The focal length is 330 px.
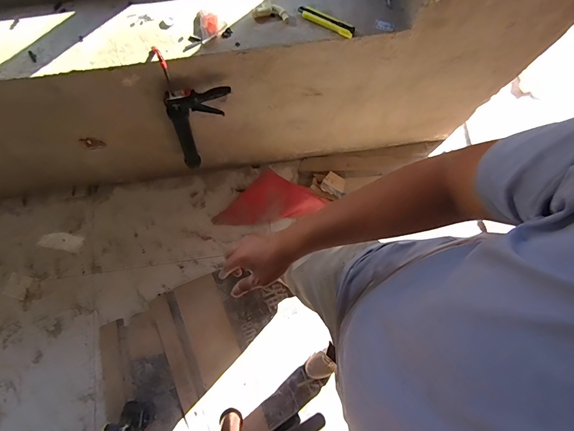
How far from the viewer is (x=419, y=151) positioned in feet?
5.268

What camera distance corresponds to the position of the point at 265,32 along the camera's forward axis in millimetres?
840

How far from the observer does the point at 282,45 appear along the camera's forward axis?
84.1 centimetres

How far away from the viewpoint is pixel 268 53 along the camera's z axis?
2.819ft

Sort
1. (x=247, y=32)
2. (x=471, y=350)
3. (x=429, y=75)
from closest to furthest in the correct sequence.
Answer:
(x=471, y=350), (x=247, y=32), (x=429, y=75)

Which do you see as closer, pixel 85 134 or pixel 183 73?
pixel 183 73

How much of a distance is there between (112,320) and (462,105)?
5.553ft

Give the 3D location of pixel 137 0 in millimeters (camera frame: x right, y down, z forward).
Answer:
(-397, -570, 860)

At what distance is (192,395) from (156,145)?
102.5 cm

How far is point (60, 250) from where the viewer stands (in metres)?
1.456

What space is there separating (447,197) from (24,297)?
175.5 cm

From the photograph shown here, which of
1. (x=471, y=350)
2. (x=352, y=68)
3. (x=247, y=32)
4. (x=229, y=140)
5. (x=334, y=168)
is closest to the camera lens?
(x=471, y=350)

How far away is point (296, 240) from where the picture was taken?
1.582 ft

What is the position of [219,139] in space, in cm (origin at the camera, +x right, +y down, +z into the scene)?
(-25.4, -28.7, 123.0)

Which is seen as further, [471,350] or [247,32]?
[247,32]

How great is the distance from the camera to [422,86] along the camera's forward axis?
45.81 inches

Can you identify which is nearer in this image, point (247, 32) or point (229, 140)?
point (247, 32)

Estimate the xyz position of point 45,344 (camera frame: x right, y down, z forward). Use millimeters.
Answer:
(-1047, 556, 1395)

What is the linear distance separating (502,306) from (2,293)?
189.4 centimetres

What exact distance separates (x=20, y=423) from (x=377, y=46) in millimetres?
1897

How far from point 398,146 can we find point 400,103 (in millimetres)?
384

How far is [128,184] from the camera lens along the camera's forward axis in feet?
4.971

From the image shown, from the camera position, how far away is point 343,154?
1595 millimetres
